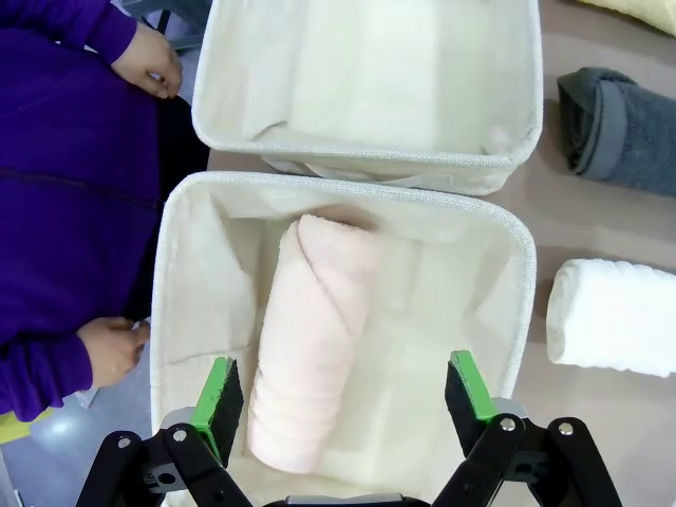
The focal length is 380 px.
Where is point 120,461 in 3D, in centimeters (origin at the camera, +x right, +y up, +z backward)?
(-5.5, -5.2, -7.7)

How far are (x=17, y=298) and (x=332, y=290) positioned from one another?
341mm

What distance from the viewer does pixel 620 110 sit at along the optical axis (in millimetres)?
192

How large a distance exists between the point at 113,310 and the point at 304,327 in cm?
31.8

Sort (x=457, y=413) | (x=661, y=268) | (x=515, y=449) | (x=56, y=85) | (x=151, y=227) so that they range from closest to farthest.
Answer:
(x=515, y=449) < (x=457, y=413) < (x=661, y=268) < (x=56, y=85) < (x=151, y=227)

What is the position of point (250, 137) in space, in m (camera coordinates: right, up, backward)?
(-0.071, 0.099, -0.297)

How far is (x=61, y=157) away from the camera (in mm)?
315

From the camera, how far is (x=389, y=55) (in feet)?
0.970

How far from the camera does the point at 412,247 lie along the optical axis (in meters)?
0.304

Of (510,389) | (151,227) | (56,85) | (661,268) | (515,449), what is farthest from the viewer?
(151,227)

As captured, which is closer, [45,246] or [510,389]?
[510,389]

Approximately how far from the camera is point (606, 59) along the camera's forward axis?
24.0 cm

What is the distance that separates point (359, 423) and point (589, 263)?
24.0cm

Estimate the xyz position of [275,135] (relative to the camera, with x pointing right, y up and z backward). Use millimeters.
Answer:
(-53, 105, -312)

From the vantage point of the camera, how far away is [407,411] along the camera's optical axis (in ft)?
1.046

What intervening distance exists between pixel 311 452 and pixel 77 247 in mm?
326

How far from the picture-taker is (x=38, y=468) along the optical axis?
6.074 feet

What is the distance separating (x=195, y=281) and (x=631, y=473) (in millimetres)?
444

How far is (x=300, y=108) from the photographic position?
320 millimetres

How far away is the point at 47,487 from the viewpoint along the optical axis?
1.873m

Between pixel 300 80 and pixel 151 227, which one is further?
pixel 151 227

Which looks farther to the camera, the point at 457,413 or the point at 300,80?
the point at 300,80

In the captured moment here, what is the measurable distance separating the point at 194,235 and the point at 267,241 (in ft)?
0.264
